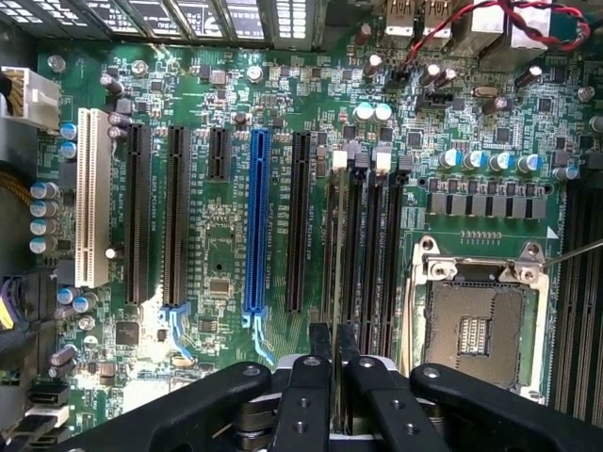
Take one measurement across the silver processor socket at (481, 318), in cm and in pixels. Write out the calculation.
Real size ≈ 7.6 cm
Endpoints: (402, 314), (545, 322)
Size in pixels = √((545 − 402)² + (322 − 314)²) = 143 px
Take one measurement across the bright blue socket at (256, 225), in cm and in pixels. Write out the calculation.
Real size ≈ 9.1 cm
Endpoints: (253, 316), (260, 128)
Size in pixels = √((260 − 253)² + (316 − 128)²) = 188 px
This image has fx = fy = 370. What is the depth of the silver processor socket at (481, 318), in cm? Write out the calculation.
Distance from the camera = focal length × real size ÷ size in pixels = 370 × 7.6 ÷ 143 = 19.7 cm
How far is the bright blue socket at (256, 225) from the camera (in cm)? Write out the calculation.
Distance from the camera = focal length × real size ÷ size in pixels = 370 × 9.1 ÷ 188 = 17.9 cm
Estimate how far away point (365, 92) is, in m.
0.19
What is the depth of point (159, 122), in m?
0.18
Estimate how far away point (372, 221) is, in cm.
18.7
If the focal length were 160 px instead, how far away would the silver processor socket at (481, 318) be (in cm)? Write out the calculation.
Distance from the camera = focal length × real size ÷ size in pixels = 160 × 7.6 ÷ 143 = 8.5 cm
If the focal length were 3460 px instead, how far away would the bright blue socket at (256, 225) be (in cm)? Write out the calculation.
Distance from the camera = focal length × real size ÷ size in pixels = 3460 × 9.1 ÷ 188 = 167.5 cm
